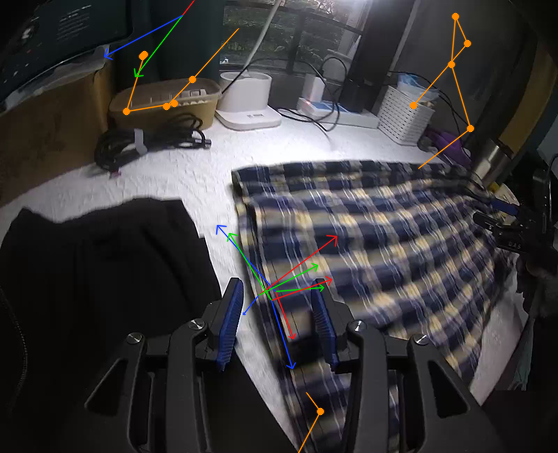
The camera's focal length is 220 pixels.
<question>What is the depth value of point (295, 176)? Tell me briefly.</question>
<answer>Maybe 22.0 centimeters.</answer>
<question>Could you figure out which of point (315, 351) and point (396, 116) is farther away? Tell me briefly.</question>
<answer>I'd go with point (396, 116).</answer>
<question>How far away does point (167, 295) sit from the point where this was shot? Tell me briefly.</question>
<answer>Looks like 12.3 centimeters.</answer>
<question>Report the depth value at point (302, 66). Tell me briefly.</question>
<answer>Maybe 33.5 centimeters.</answer>
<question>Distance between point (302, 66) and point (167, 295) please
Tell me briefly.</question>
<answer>I get 44.3 centimeters.</answer>
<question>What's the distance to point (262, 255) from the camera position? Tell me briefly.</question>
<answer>Point (262, 255) sits about 15.5 centimeters away.</answer>
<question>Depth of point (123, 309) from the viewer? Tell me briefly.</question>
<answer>10.8 centimeters or so.</answer>
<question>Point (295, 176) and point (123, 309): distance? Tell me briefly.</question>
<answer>Just about 19.8 centimeters.</answer>
